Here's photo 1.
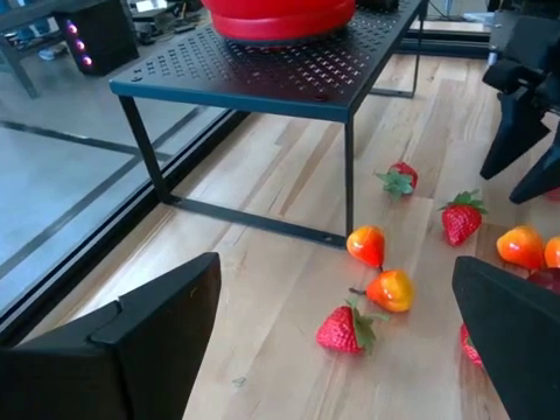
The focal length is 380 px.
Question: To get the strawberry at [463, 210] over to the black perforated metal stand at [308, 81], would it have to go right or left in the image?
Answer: left

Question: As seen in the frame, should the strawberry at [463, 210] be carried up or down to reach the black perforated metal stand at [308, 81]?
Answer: up

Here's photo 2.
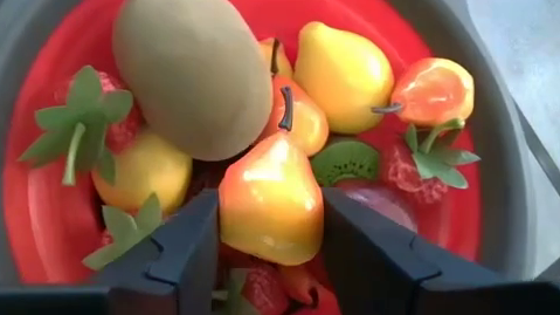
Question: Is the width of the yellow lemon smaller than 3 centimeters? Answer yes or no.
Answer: no

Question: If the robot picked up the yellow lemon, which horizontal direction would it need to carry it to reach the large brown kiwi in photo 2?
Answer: left

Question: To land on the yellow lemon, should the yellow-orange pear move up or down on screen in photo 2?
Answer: up

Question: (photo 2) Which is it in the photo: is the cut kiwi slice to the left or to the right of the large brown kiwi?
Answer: right

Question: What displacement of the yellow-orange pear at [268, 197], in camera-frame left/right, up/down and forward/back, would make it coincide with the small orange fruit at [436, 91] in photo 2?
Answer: 7.2 centimeters right, 3.2 centimeters up and 5.9 centimeters forward

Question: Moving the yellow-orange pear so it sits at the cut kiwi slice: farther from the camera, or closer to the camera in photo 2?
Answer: farther

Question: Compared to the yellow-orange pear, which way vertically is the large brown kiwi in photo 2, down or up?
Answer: up

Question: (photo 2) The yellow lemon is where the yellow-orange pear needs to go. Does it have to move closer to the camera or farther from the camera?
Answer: farther

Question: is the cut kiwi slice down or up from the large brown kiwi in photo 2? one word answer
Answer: down

